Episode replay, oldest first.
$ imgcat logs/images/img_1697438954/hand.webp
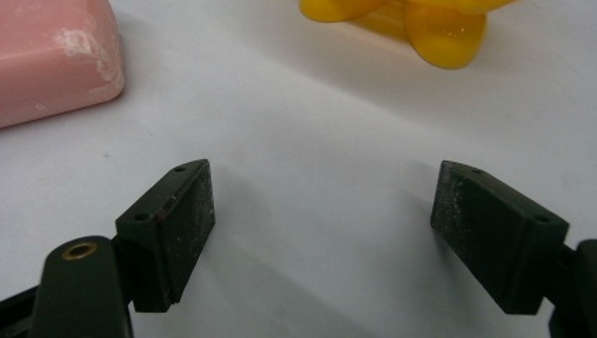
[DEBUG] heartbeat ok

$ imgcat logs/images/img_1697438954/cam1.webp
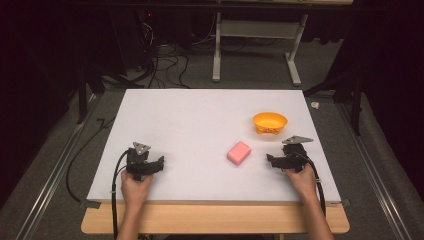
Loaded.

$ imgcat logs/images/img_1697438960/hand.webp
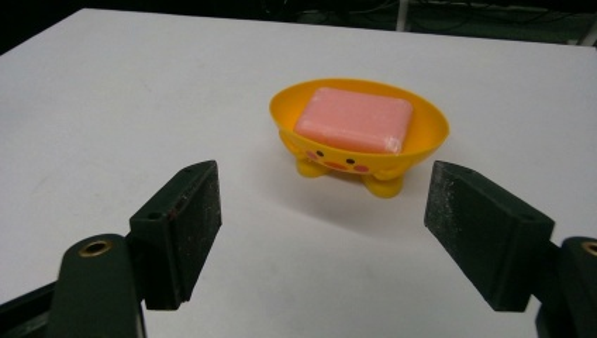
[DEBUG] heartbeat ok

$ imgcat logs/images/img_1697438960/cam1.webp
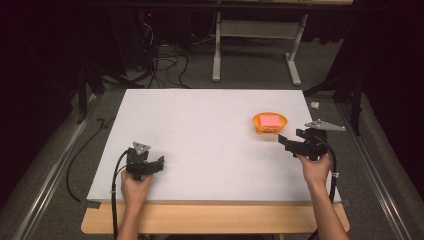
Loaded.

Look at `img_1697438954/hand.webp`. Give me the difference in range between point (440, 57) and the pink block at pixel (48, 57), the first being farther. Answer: Around 3.1 centimeters, I think.
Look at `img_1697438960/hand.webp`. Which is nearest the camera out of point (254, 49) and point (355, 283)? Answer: I'd say point (355, 283).
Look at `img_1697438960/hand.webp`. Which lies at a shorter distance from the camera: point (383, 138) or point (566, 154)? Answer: Point (383, 138), by the look of it.
